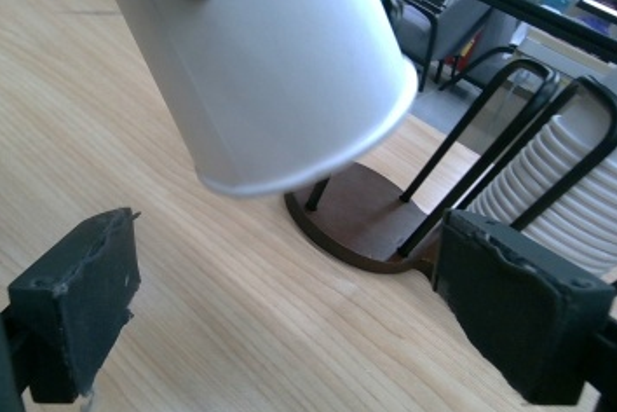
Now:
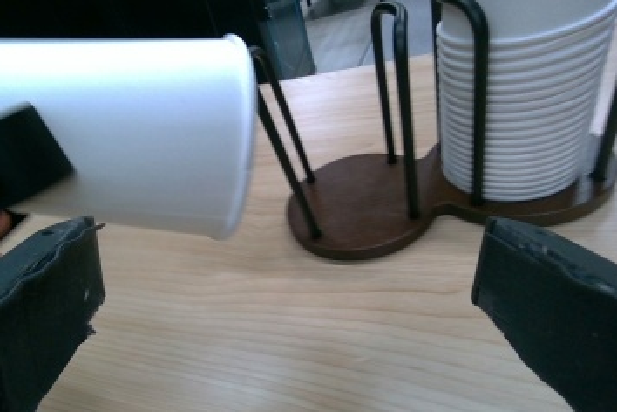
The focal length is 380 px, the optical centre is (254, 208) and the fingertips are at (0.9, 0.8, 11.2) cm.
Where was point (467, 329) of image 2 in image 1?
[395, 373]
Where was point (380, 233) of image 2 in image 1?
[366, 245]
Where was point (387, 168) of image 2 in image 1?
[398, 201]
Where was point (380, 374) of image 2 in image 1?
[303, 361]
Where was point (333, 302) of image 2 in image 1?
[291, 273]
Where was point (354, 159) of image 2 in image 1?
[373, 174]
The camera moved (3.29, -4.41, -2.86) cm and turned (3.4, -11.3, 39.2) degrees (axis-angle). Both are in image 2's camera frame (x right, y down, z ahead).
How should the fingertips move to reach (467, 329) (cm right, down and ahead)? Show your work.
Same point in image 1: (395, 373)
Lens distortion: small
Corrected for the turn = (395, 373) rotated by (-3.4, 11.3, -39.2) degrees = (583, 248)
Disparity in x = 583 - 467 = 116 px
Pixels from centre = 583 - 254 = 329 px
Depth = (focal length · move right - pixels from centre · move ahead) / disparity = (380 · 3.29 - 329 · (-2.86)) / 116 = (1250.2 - (-940.94)) / 116 = 2191.14 / 116 = 18.9 cm
Right of the camera ≈ 10.8 cm
Down from the camera ≈ 6.1 cm
From the fingertips = (right, down, depth) - fingertips = (10.8, 6.1, 18.9) - (0.9, 0.8, 11.2) = (9.9, 5.3, 7.7) cm
Between the fingers? no
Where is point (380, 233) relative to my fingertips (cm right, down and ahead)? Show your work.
Same point in image 1: (366, 245)
Lens distortion: small
Corrected for the turn = (366, 245) rotated by (-3.4, 11.3, -39.2) degrees = (454, 158)
Disparity in y = 158 - 233 = -75 px
Pixels from centre = 158 - 208 = -50 px
Depth = (focal length · move down - pixels from centre · move ahead) / disparity = (380 · (-4.41) - (-50) · (-2.86)) / (-75) = (-1675.8 - 143) / (-75) = -1818.8 / (-75) = 24.3 cm
Right of the camera = (x - centre x) · depth / focal length = (380 - 254) · 24.3 / 380 = 8.1 cm
Down from the camera = (y - centre y) · depth / focal length = (233 - 208) · 24.3 / 380 = 1.6 cm
From the fingertips = (right, down, depth) - fingertips = (8.1, 1.6, 24.3) - (0.9, 0.8, 11.2) = (7.2, 0.8, 13.1) cm
Between the fingers? no
